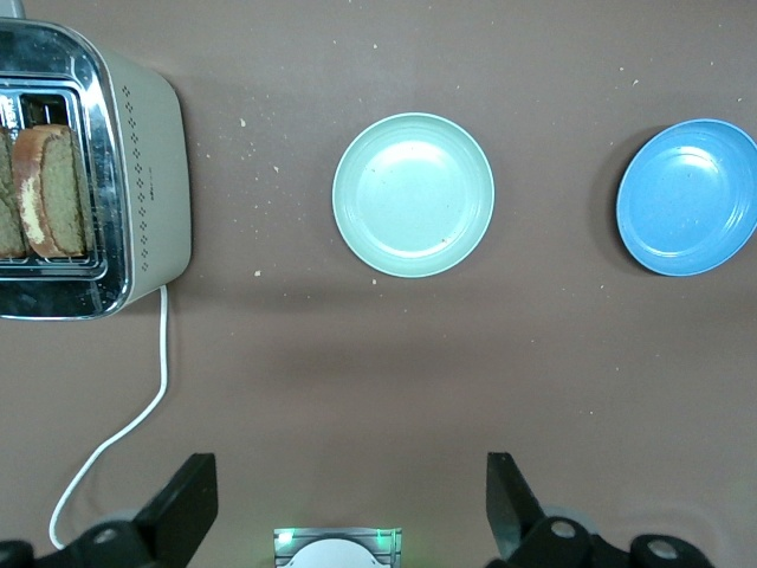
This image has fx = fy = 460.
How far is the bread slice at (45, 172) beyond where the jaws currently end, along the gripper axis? 7.6 in
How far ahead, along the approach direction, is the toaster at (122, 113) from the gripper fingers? 9.7 in
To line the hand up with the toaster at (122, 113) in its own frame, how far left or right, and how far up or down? 8.5 in left, then 7.6 in up
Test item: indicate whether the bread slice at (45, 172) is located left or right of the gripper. Left
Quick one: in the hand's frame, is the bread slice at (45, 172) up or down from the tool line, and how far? 5.3 in up
